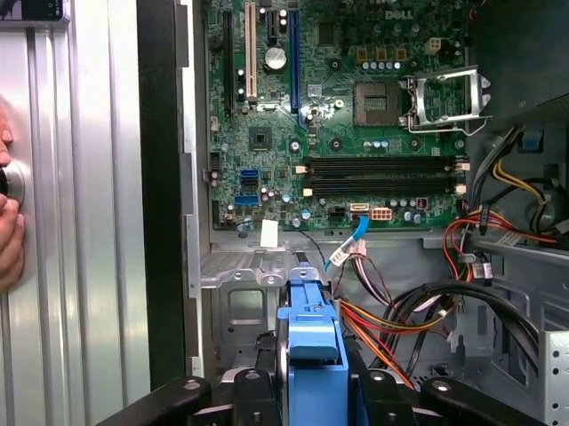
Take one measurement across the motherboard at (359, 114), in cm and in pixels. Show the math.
Actual span ~ 23.5 cm
Endpoints: (210, 114), (467, 114)
Span in the image = 467 - 210 = 257 px
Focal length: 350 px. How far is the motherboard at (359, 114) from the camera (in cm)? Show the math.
Distance from the camera = focal length * actual span / span in the image = 350 * 23.5 / 257 = 32.0 cm
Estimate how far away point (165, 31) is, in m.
0.174
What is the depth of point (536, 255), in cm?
23.8
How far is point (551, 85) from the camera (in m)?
0.238
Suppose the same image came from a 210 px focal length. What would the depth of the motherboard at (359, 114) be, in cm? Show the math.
Distance from the camera = focal length * actual span / span in the image = 210 * 23.5 / 257 = 19.2 cm
